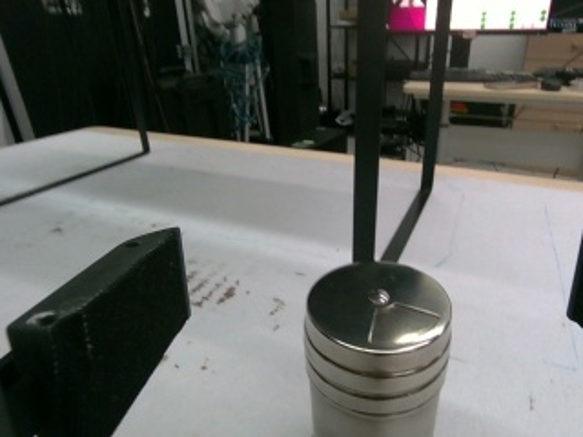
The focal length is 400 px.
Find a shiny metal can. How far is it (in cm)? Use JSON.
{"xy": [376, 339], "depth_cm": 9.7}
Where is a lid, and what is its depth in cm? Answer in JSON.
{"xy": [379, 304], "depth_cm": 10.7}
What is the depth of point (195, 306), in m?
0.23
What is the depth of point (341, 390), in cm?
10.2
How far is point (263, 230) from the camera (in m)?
0.32
